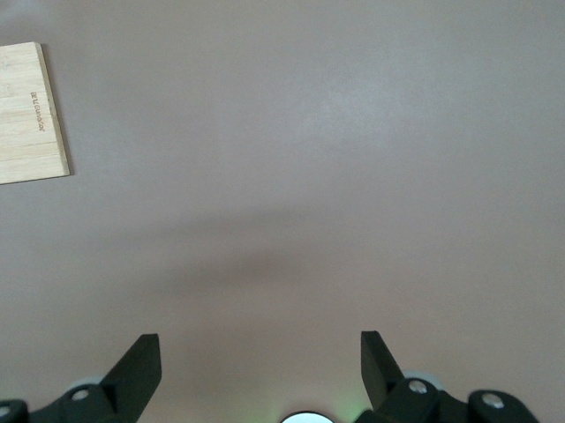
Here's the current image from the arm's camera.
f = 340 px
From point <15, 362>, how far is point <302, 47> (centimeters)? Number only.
87.7
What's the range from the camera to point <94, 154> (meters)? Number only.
0.644
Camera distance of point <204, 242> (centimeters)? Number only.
66.4
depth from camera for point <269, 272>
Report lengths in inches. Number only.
26.3
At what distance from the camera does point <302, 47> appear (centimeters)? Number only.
59.4
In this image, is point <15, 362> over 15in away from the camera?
Yep.
